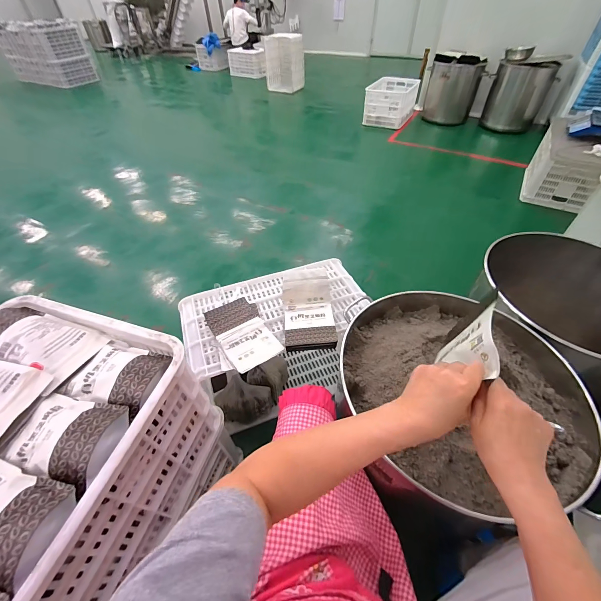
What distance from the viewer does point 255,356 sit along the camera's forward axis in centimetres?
79.8

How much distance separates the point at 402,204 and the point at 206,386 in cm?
158.4

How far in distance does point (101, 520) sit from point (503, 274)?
4.270 ft

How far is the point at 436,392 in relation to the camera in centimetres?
35.0

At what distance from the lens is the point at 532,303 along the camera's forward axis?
40.62 inches

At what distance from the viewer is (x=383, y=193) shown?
2.001 m

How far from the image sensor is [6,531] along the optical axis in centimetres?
35.0

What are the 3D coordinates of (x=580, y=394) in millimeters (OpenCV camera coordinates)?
(590, 198, 624)

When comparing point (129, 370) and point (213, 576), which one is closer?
point (213, 576)

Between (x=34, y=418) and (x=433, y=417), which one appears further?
(x=34, y=418)

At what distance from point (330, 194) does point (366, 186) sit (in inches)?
10.23

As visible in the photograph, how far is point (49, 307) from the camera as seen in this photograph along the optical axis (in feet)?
1.943

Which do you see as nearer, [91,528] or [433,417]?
[433,417]

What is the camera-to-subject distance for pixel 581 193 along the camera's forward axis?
1.947 meters

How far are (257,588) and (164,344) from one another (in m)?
0.401

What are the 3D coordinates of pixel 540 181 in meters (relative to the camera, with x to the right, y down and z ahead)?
(1.708, -0.850, 2.103)

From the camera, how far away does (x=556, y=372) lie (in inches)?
26.65

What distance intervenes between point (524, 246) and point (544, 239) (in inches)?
2.31

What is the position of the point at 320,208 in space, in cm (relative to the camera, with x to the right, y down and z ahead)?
(14.3, -65.3, 208.3)

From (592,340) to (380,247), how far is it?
3.693 feet

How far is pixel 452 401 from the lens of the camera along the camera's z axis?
13.35 inches

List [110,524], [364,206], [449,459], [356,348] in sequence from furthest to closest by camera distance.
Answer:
[364,206], [356,348], [449,459], [110,524]

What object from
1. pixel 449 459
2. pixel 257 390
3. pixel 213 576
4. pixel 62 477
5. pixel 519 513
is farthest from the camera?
pixel 257 390
